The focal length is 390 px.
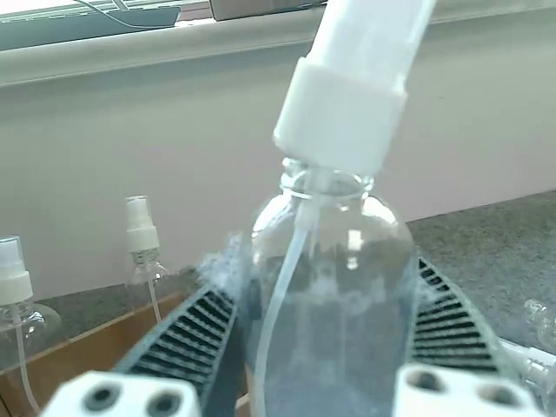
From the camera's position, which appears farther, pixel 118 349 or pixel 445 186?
pixel 445 186

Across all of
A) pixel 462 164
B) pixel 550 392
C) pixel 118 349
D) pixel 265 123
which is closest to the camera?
pixel 550 392

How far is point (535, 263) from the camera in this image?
386 millimetres

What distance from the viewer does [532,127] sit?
500 mm

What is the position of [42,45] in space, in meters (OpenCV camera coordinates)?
(-0.210, -0.145, 0.349)

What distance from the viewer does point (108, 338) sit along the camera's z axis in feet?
1.068

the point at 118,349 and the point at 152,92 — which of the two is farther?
the point at 152,92

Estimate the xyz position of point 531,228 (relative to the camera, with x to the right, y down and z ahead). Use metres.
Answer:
(0.290, 0.022, 0.451)

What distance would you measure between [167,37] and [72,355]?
287 millimetres

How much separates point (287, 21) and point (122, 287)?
0.341 metres

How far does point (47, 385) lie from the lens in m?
0.300

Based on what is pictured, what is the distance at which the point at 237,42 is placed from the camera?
0.381 meters

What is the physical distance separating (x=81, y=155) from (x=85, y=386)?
38.2 cm

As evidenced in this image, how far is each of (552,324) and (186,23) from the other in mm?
412

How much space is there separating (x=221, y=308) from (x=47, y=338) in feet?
0.720

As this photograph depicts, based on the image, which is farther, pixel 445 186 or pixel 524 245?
pixel 445 186

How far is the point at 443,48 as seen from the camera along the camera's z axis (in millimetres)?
444

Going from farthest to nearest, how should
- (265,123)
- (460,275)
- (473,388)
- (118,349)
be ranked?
1. (265,123)
2. (460,275)
3. (118,349)
4. (473,388)

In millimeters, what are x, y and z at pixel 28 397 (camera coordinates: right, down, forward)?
(-180, 136, 281)

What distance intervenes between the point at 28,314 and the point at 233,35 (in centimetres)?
29.0

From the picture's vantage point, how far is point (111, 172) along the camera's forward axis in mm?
420

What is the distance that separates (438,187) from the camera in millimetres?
501

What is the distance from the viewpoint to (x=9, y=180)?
0.403m
